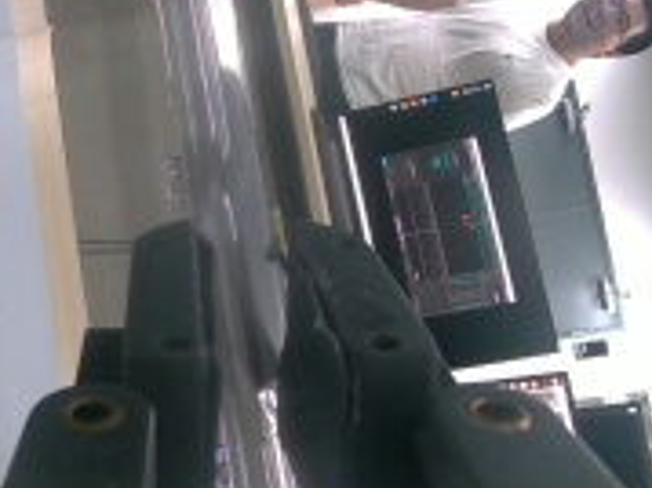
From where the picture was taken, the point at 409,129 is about 1.8 metres away.
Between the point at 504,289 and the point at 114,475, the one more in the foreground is the point at 114,475.
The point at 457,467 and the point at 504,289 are 1.7 metres apart.
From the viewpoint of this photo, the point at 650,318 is 4.1 metres away.
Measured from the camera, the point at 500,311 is 1.8 metres away.
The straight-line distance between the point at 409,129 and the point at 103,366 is 1.7 metres.
